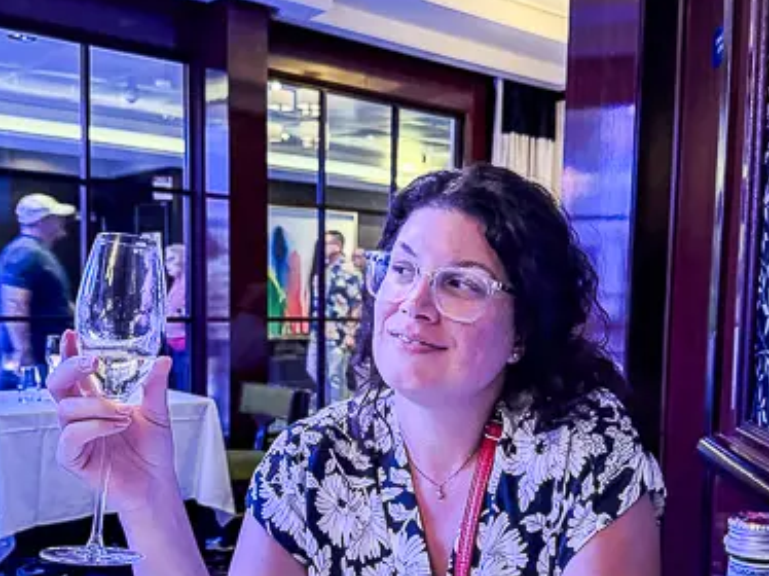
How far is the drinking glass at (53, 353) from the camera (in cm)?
381.8
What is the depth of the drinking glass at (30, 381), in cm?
427.0
